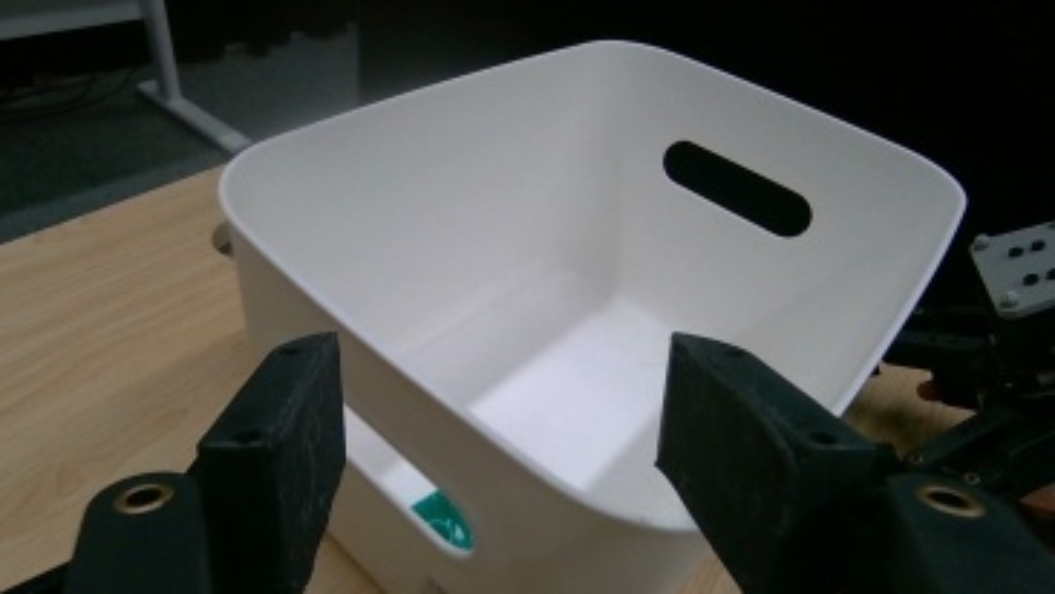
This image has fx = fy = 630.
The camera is 25.3cm above the tabletop.
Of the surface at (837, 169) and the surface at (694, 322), the surface at (837, 169) is higher.
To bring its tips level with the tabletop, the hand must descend 16.9cm.
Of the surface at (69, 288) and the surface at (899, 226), the surface at (899, 226) is higher.
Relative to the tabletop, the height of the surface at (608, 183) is 7.5cm.
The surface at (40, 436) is 0.0cm above the tabletop.
